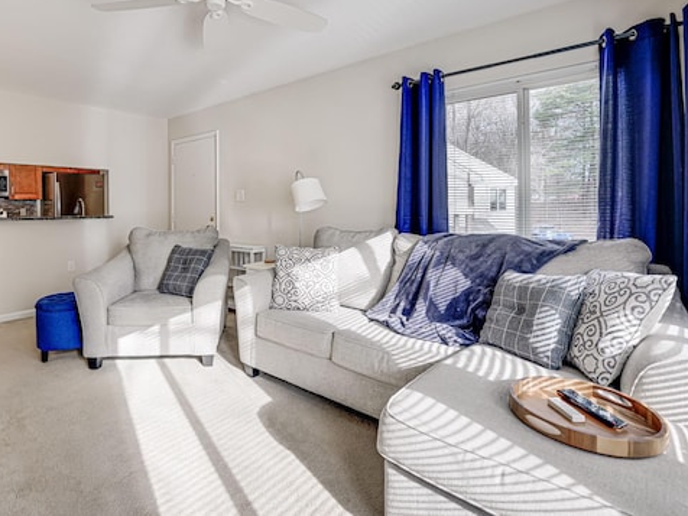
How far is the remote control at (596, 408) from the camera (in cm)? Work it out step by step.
Edges: (560, 390), (624, 427)
Physical span across the line of sight ≈ 23.2 cm
Apparent span = √((624 - 560)² + (427 - 390)²) = 74 px
Focal length ≈ 400 px
Depth = focal length · physical span / apparent span = 400 · 23.2 / 74 = 125.4 cm
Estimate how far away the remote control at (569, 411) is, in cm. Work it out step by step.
Edges: (548, 398), (583, 423)
Physical span across the line of sight ≈ 13.6 cm
Apparent span = √((583 - 548)² + (423 - 398)²) = 43 px
Depth = focal length · physical span / apparent span = 400 · 13.6 / 43 = 126.5 cm
